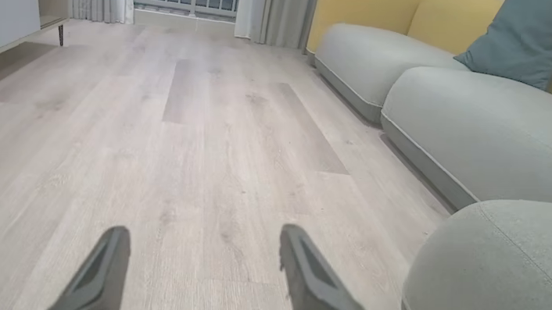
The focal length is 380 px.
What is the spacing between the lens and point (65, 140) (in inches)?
49.13

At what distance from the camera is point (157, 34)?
10.664 feet

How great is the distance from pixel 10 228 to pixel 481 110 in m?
1.39

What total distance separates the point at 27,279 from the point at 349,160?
1.21 m

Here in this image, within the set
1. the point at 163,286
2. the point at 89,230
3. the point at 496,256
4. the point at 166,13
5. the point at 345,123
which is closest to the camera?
the point at 496,256

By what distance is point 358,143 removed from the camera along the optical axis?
1782 millimetres

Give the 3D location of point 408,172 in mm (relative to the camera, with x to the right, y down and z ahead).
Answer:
(507, 70, 1592)

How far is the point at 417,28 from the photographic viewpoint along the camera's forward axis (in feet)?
9.44

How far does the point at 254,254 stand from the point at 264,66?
6.906ft

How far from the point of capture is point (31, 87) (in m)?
1.63

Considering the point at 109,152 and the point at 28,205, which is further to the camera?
the point at 109,152

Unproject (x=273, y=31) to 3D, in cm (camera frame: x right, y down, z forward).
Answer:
(-4.6, -117.6, 382.0)

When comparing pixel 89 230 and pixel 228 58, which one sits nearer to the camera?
pixel 89 230

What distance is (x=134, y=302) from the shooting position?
0.71m

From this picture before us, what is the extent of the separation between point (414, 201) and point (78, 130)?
1.22m

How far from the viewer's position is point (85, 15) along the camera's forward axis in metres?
3.27

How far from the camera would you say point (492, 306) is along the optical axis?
53.0 cm

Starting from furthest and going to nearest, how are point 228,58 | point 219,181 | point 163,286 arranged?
point 228,58 > point 219,181 > point 163,286

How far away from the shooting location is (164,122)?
1564 millimetres

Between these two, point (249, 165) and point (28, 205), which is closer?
point (28, 205)

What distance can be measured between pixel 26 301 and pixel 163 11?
11.394ft

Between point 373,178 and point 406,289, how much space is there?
781 millimetres

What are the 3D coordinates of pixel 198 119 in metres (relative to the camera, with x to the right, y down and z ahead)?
(-0.340, -0.154, 1.655)
